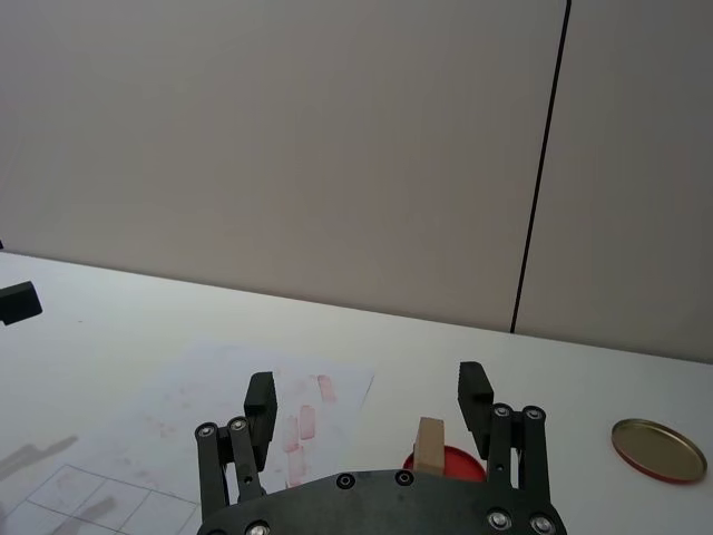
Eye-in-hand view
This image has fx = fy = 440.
Operator: What distance is there between point x=98, y=163 and point x=315, y=115, in cm? Round it.
Robot: 34
Operator: Need to know the nearer one: point x=534, y=254 or point x=128, y=180.
Robot: point x=534, y=254
Operator: Depth to point x=315, y=115, please. [cm] Round it.
Robot: 51
